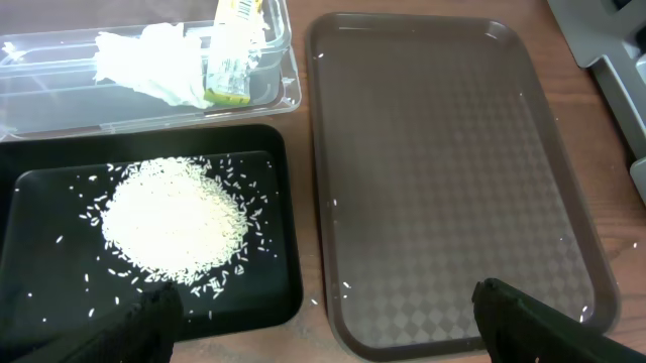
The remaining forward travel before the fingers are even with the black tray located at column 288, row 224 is 20 cm.
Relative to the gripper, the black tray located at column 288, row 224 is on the left.
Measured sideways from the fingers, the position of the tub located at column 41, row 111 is 30 cm to the left.
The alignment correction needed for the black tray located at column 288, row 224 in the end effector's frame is 4 cm to the left and 11 cm down.
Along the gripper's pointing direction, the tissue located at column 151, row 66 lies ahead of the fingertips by 30 cm.
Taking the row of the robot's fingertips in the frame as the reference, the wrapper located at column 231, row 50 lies above it.
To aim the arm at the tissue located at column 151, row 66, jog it 19 cm to the left and 3 cm up.
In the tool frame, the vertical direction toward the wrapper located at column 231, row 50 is up.
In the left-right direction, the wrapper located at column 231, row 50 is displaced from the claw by 9 cm to the left.
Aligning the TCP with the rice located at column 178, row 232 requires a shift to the left.
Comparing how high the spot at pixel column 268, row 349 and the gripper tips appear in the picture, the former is lower.
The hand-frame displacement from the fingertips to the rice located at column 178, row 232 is 14 cm to the left, 11 cm down and 19 cm forward.
